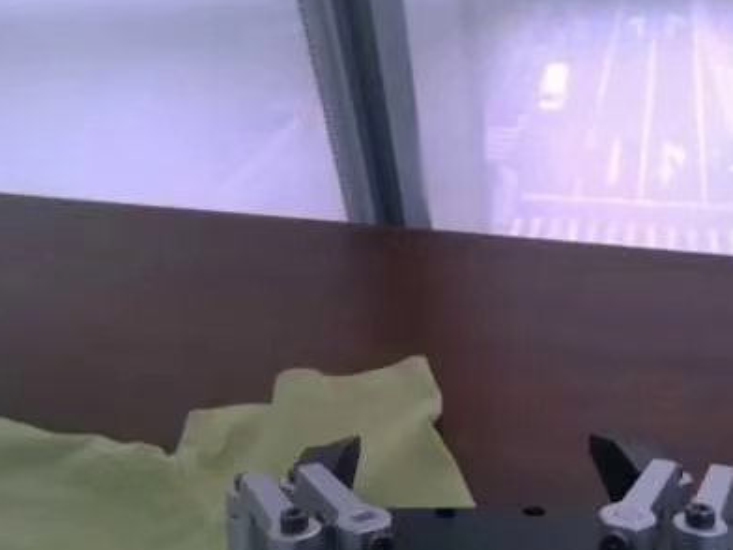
Measure how far the spot at [552, 57] and the spot at [662, 195] are from each other. Measure in inches. Just the number.
7.0
Which one is deeper in the image, the spot at [466, 266] or the spot at [402, 371]?
spot at [466, 266]
Along the viewing direction, how far away is the spot at [662, 195]? Measure in inches. Just the number.
23.5
What is the Euclidean distance between the spot at [674, 195] and the spot at [466, 266]? Measure in inches. Just the number.
11.0
I need to know which of the spot at [479, 143] and the spot at [111, 318] is farther from the camera.
spot at [479, 143]
